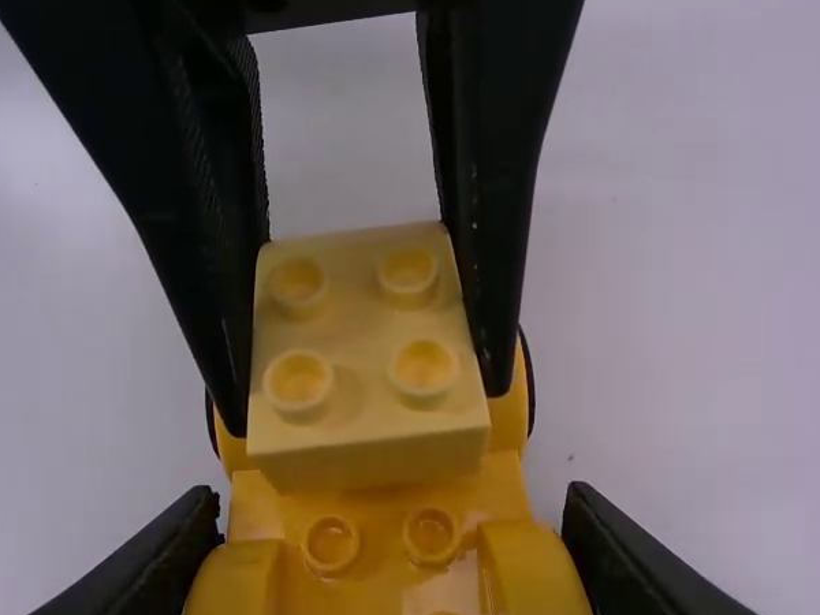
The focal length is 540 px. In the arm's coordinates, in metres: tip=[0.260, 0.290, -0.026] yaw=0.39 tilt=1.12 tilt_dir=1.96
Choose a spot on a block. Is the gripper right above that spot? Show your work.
Block: pixel (369, 399)
Going straight down, the gripper lands at: (395, 517)
Offset right in the image ≈ -0.003 m
Offset up in the image ≈ 0.006 m
Image right, in the arm's axes = (cos(yaw), sin(yaw)) = (cos(0.39), sin(0.39)) = (0.925, 0.380)
Image up, in the arm's axes = (-sin(yaw), cos(yaw)) = (-0.380, 0.925)
Move = offset right · image right + offset up · image up = -0.003 · (0.925, 0.380) + 0.006 · (-0.380, 0.925) = (-0.005, 0.004) m
Target = tip + move = (0.260, 0.290) + (-0.005, 0.004) = (0.255, 0.294) m
Length of the move = √((-0.005)² + 0.004²) = 0.006 m
Lined up (within 0.02 m)? 0.006 < 0.02, so yes
